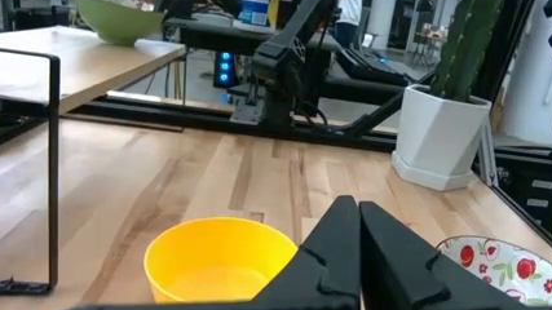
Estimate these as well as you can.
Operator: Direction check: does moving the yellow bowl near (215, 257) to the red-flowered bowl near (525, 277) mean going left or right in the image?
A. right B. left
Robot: A.
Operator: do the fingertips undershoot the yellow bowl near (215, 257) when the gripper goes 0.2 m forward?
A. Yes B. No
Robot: A.
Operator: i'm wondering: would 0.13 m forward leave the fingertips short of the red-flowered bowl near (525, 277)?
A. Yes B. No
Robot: A.
